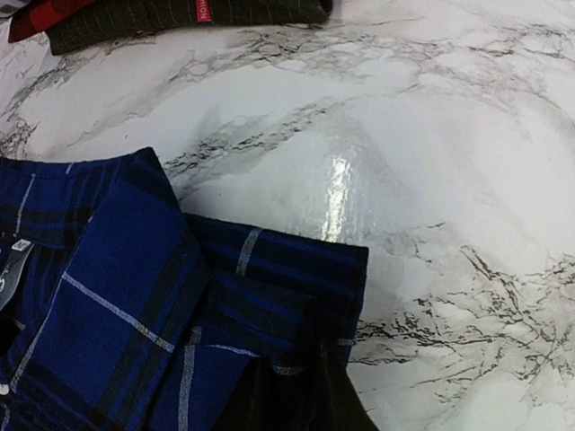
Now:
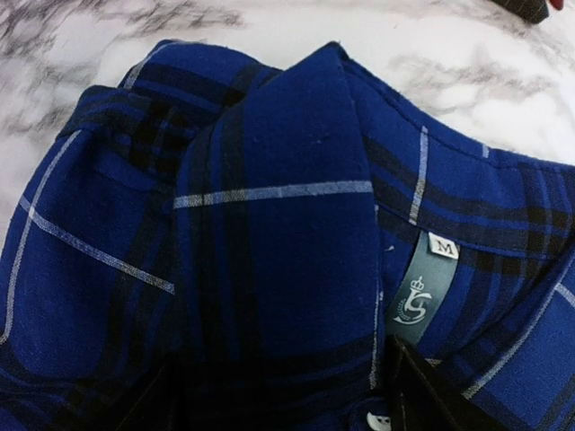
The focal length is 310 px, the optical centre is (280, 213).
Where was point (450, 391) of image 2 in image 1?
on the gripper
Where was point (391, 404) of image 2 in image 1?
moved
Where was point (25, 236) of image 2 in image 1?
out of view
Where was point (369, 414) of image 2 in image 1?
out of view
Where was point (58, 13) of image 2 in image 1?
out of view
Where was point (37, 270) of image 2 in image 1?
out of view
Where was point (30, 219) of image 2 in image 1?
out of view
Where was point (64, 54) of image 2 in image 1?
out of view
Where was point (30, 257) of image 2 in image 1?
out of view
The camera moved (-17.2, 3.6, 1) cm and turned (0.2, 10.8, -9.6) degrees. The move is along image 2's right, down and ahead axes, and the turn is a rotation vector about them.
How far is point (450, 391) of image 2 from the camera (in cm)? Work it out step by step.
Match in image 1: it moves with the camera, so can't triangulate
Depth ≈ 6.1 cm
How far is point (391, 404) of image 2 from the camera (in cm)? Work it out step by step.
Match in image 1: it moved, so can't triangulate
Depth ≈ 7.8 cm
